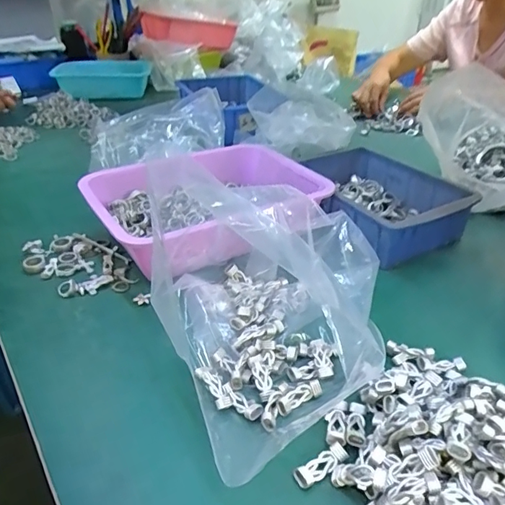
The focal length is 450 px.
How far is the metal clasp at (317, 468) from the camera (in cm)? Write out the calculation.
Edge pixels: (296, 482), (345, 450)
Physical span ≈ 4.5 cm
Apparent span = sqrt((345 - 296)^2 + (482 - 450)^2) = 59 px
Depth = focal length * physical span / apparent span = 450 * 4.5 / 59 = 34.3 cm
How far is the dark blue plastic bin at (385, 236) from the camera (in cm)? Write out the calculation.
Edge pixels: (302, 162), (462, 232)
Physical span ≈ 26.3 cm
Apparent span = sqrt((462 - 302)^2 + (232 - 162)^2) = 175 px
Depth = focal length * physical span / apparent span = 450 * 26.3 / 175 = 67.6 cm
